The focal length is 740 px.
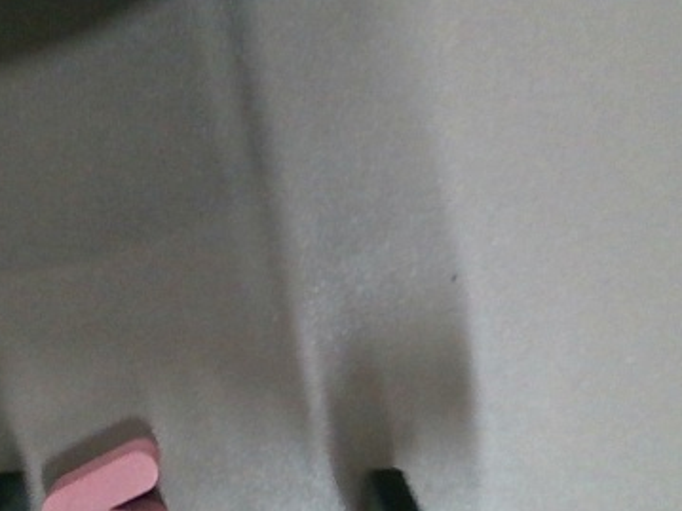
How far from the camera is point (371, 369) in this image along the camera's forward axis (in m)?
0.154

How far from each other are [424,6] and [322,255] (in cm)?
5.3

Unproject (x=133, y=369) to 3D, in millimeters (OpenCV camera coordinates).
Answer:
(-42, 23, 146)

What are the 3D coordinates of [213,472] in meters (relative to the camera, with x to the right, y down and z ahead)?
(-0.026, 0.045, 0.151)

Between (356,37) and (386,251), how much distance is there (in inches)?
1.69

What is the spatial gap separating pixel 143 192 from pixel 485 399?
8.2cm

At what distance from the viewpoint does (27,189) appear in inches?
5.42

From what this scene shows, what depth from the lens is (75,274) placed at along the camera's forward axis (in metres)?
0.141

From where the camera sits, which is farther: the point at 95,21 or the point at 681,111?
the point at 681,111

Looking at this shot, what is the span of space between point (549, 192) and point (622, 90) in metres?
0.025

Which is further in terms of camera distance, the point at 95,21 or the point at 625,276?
the point at 625,276

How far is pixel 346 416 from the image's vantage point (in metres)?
0.154

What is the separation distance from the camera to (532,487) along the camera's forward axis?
0.535 feet

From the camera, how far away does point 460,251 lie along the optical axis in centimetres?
15.3

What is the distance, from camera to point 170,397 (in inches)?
5.82

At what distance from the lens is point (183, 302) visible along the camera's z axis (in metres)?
0.146

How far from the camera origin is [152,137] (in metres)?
0.140

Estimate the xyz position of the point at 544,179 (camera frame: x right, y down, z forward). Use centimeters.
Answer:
(4.0, -1.5, 15.4)

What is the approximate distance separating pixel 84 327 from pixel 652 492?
4.91 inches

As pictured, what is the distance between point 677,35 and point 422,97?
53mm
